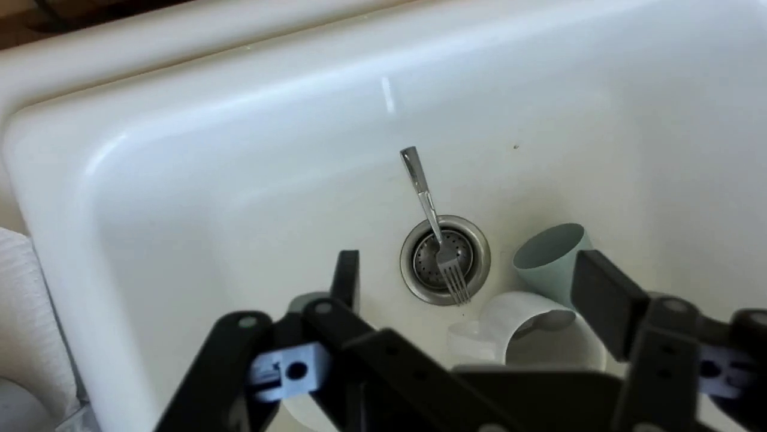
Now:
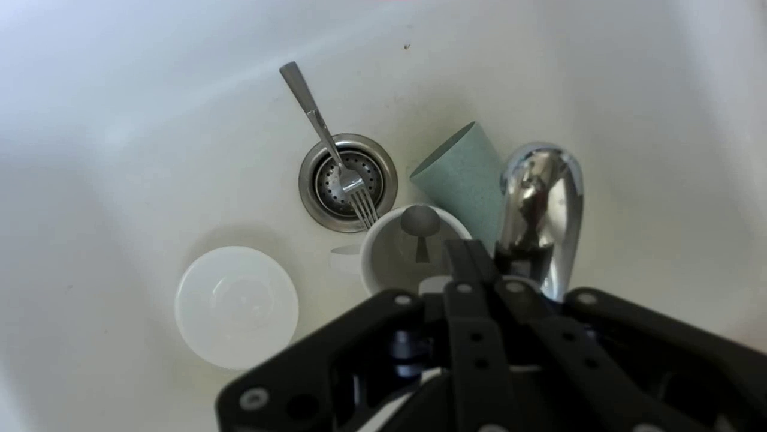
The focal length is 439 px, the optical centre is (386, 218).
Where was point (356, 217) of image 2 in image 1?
[445, 290]
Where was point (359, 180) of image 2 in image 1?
[454, 257]
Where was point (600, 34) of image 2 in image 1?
[696, 170]
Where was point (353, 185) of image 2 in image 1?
[449, 261]
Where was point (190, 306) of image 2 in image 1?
hidden
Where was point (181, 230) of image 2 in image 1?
[283, 290]
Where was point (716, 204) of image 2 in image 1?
out of view
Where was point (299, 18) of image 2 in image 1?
[428, 110]
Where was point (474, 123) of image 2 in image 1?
[584, 229]
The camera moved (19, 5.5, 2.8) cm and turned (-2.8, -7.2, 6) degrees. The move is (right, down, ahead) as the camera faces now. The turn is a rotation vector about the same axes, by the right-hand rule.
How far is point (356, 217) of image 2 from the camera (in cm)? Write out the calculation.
In image 1: (445, 290)
Lens distortion: small
Corrected for the turn = (445, 290) rotated by (2.8, 7.2, -6) degrees = (508, 260)
Parallax in x = 508 − 356 = 152 px
Pixels from centre = 508 − 386 = 122 px
Depth = (focal length × move right − pixels from centre × move ahead) / parallax = (439 × 19 − 122 × 2.8) / 152 = (8341 − 341.6) / 152 = 7999.4 / 152 = 52.6 cm
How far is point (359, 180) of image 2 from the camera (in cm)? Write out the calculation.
In image 1: (454, 257)
Lens distortion: small
Corrected for the turn = (454, 257) rotated by (2.8, 7.2, -6) degrees = (514, 226)
Parallax in x = 514 − 359 = 155 px
Pixels from centre = 514 − 386 = 128 px
Depth = (focal length × move right − pixels from centre × move ahead) / parallax = (439 × 19 − 128 × 2.8) / 155 = (8341 − 358.4) / 155 = 7982.6 / 155 = 51.5 cm
